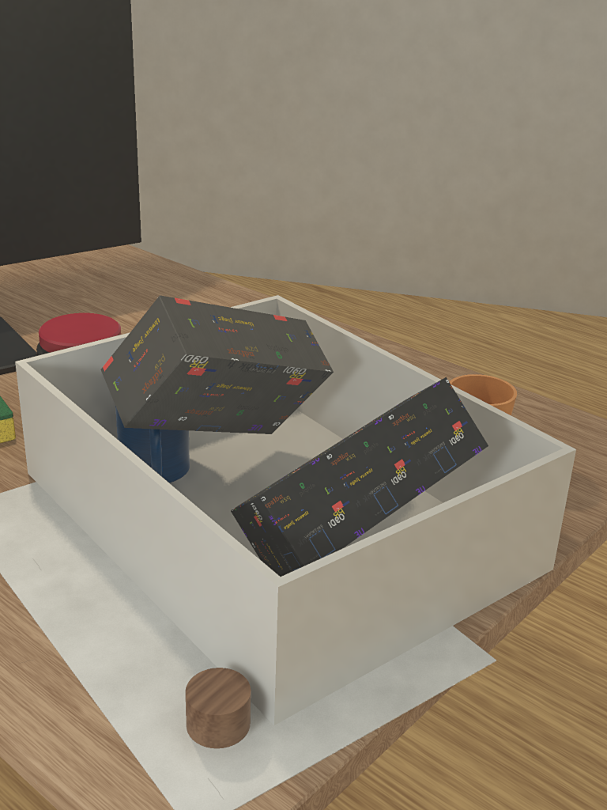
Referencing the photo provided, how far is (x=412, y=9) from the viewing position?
2.998 meters

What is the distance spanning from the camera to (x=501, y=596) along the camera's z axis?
0.805 metres

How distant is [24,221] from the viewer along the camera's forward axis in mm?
1159

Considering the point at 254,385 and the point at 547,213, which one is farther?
the point at 547,213

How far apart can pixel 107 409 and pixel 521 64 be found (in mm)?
2443

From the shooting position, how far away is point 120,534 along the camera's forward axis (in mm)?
803

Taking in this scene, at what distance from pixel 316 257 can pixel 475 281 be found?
0.557 m

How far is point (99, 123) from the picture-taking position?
116.2 centimetres

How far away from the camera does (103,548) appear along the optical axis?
84.2cm

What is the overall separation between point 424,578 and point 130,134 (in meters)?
0.720

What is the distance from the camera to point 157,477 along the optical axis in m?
0.728

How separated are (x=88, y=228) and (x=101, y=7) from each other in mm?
256

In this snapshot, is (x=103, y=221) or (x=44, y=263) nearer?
(x=103, y=221)

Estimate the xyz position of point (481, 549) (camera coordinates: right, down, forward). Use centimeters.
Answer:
(13.8, 11.2, 75.6)

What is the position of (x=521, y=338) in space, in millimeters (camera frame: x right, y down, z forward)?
(695, -213, 3119)

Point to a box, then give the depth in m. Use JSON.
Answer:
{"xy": [360, 480], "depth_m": 0.736}

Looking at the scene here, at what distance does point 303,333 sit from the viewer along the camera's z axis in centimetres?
91.3

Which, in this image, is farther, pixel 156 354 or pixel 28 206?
pixel 28 206
